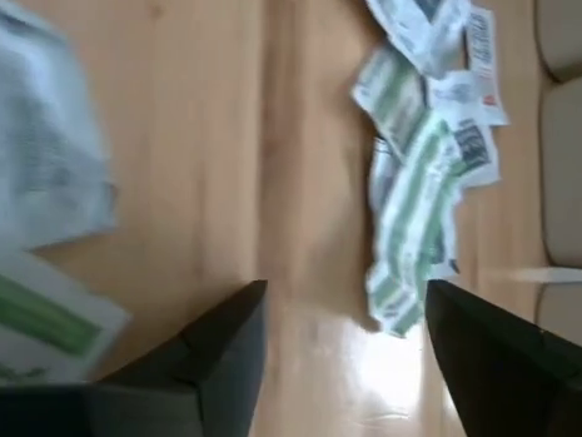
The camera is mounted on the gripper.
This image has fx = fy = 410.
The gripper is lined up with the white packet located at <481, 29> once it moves 7.5 cm to the right and 7.8 cm up.
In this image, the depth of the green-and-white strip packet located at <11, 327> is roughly 6.9 cm.
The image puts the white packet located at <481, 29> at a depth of 20.8 cm.
